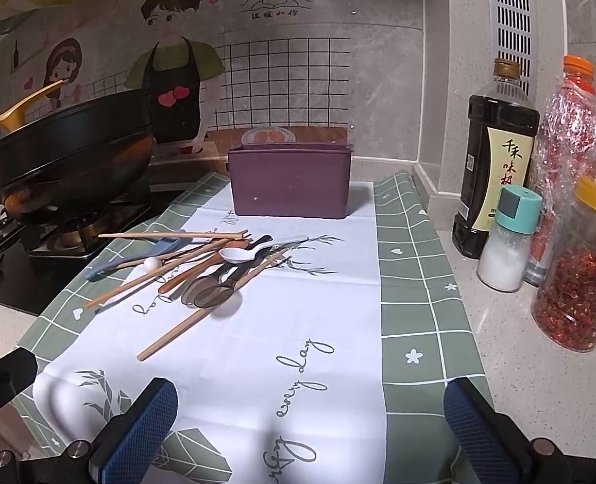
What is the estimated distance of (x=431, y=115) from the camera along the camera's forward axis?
48.5 centimetres

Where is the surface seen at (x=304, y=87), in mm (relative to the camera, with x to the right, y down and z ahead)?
(9, -315, 592)

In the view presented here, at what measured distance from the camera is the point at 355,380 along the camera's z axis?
0.214 m

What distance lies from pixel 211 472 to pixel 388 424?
0.110 metres

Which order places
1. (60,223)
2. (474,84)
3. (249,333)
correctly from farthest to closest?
(60,223) → (474,84) → (249,333)

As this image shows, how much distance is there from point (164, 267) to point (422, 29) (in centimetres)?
61.2

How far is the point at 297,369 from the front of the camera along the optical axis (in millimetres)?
231

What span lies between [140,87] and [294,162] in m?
0.496

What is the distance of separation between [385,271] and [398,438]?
0.711ft

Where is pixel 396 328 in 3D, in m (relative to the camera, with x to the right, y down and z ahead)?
(0.085, 0.073, 0.258)

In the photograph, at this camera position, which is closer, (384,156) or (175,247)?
(175,247)

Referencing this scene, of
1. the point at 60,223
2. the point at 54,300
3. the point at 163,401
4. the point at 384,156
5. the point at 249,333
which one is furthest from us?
the point at 384,156

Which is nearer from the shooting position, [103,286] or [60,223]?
[103,286]

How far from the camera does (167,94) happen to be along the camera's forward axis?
63.9 centimetres

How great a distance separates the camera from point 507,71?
0.911ft

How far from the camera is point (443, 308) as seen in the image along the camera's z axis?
0.879 feet

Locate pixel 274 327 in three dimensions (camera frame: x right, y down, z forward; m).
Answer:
(-0.021, 0.075, 0.274)

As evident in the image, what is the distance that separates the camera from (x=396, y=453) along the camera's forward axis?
0.143 m

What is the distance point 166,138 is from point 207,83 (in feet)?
0.558

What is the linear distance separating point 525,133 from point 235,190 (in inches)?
16.44

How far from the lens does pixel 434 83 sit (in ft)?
1.485

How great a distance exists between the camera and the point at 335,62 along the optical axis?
0.556 meters

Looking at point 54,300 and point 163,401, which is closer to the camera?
point 163,401
